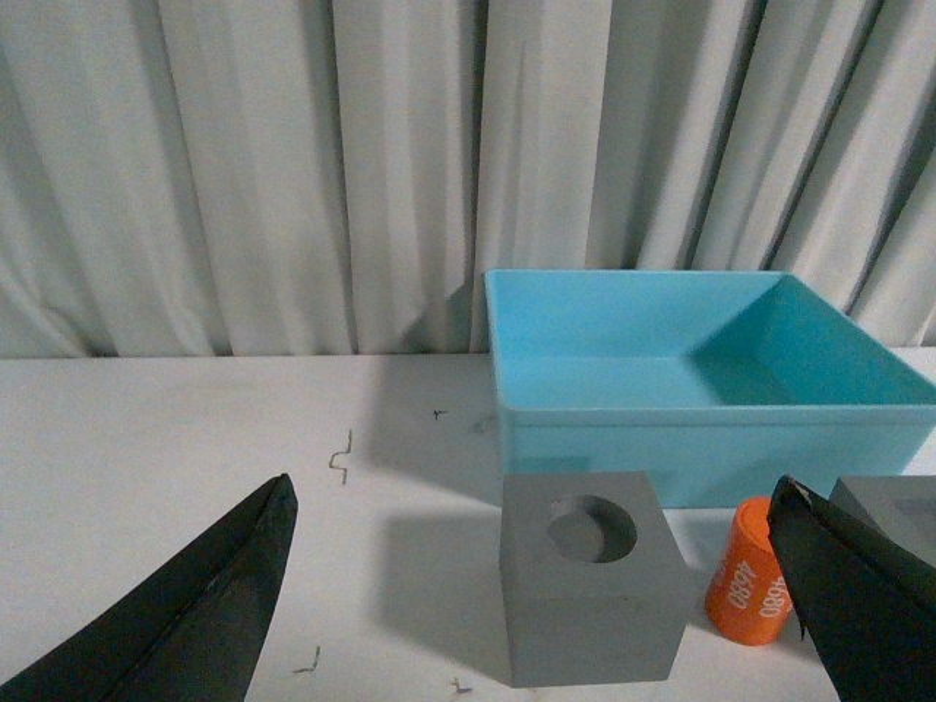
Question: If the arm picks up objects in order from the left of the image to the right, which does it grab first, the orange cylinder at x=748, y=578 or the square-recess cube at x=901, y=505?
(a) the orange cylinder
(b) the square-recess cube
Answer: (a)

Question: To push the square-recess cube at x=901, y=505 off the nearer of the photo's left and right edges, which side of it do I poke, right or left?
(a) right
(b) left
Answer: (b)

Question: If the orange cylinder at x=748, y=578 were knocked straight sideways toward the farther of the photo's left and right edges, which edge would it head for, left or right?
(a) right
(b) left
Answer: (b)

